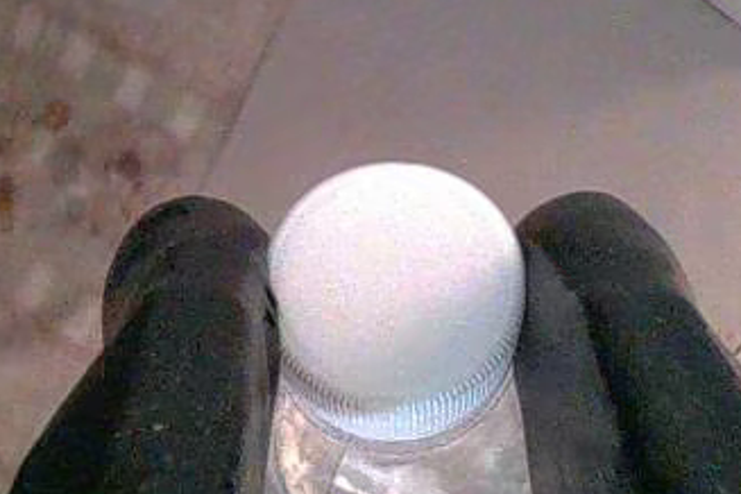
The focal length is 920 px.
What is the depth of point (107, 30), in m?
0.701
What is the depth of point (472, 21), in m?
0.644
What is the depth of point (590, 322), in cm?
7.3
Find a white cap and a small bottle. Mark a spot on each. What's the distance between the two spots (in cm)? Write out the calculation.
White cap: pixel (395, 257), depth ≈ 9.3 cm
Small bottle: pixel (399, 465), depth ≈ 10.4 cm
Offset across the image ≈ 2.4 cm
Depth offset = 10.4 - 9.3 = 1.1 cm
Total distance = sqrt(offset across the image^2 + depth offset^2) = sqrt(2.4^2 + 1.1^2) = 2.6 cm
